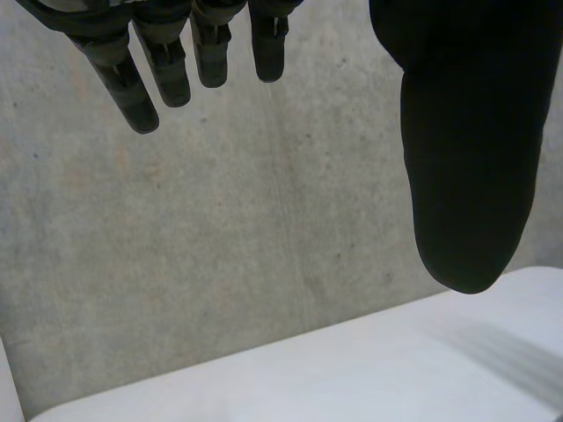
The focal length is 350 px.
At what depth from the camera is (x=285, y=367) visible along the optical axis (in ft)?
2.106

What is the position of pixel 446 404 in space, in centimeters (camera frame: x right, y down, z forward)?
(22.7, 26.5, 47.4)

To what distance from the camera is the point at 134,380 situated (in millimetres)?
684

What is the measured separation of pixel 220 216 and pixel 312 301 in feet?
0.911

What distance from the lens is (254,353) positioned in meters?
0.712

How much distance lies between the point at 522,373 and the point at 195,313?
0.570m

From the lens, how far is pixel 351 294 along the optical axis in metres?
0.788

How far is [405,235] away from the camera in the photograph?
81.2 centimetres

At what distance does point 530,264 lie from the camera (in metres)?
0.903

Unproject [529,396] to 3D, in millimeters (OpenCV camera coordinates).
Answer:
(333, 246, 462)

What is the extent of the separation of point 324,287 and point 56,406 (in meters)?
0.572

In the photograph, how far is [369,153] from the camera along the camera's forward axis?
2.547 feet

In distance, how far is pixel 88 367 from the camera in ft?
2.179

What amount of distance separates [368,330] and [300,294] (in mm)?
159

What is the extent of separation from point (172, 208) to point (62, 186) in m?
0.200

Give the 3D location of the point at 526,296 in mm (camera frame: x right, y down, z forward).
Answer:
(536, 182, 751)

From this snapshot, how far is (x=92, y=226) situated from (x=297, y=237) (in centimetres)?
40.5

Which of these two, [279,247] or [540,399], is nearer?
[540,399]

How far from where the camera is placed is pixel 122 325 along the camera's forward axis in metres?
0.674

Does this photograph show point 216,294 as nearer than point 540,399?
No
